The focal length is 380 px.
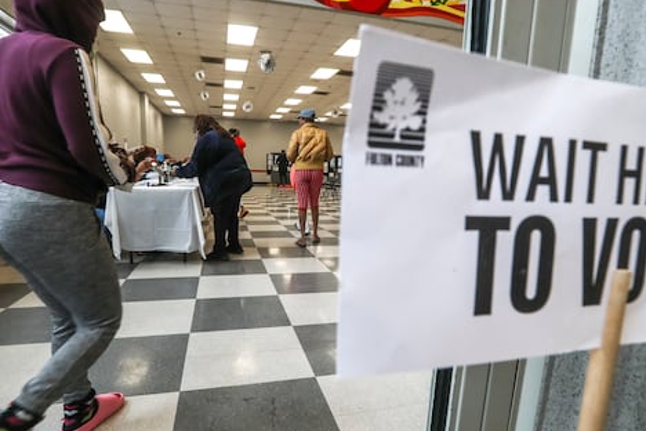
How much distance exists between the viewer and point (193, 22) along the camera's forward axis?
18.7 ft

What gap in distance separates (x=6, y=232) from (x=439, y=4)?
4.59 m

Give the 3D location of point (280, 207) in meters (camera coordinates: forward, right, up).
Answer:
(7.00, -0.78, 0.13)

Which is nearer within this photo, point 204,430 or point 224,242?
point 204,430

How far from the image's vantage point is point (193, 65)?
8.03 metres

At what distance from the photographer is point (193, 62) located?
7.82 m

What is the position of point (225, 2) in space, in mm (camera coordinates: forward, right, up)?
(4955, -1231, 2688)

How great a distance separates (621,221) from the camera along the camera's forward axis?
0.41 m

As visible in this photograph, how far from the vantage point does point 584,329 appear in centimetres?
40

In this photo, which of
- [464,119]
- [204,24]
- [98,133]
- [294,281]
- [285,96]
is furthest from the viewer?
[285,96]

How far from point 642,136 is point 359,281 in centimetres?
36

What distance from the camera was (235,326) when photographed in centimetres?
178

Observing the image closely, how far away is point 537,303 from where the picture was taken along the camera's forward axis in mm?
388

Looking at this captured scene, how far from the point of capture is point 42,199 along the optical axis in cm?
79

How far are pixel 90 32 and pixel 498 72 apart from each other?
92 centimetres

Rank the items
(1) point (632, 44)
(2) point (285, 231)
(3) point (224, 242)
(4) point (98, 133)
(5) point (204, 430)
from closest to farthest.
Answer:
(1) point (632, 44), (4) point (98, 133), (5) point (204, 430), (3) point (224, 242), (2) point (285, 231)

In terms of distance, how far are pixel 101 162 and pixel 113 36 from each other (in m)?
6.79

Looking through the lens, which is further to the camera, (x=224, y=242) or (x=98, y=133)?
(x=224, y=242)

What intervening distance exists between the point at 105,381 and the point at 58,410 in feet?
0.56

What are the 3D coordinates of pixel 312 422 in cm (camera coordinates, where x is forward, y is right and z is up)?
(111, -3, -63)

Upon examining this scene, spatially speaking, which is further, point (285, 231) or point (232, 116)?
point (232, 116)

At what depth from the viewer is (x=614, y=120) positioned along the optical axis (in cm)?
41

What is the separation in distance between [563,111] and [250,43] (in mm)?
6970
